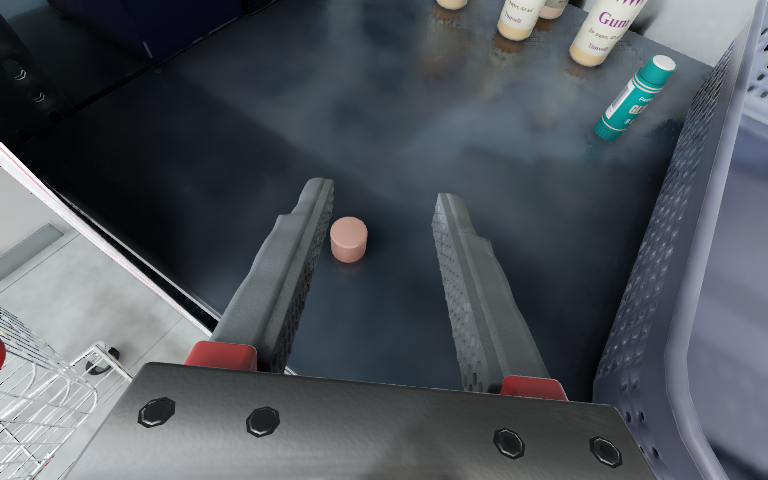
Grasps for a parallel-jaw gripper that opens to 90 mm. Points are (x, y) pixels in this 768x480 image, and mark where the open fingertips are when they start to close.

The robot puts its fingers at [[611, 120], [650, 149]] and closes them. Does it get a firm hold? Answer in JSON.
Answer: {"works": false, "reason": "misses"}

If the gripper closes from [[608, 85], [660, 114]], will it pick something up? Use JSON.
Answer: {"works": true}

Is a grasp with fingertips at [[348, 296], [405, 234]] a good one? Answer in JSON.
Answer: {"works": false, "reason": "slips"}

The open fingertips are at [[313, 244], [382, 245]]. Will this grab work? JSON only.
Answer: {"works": true}

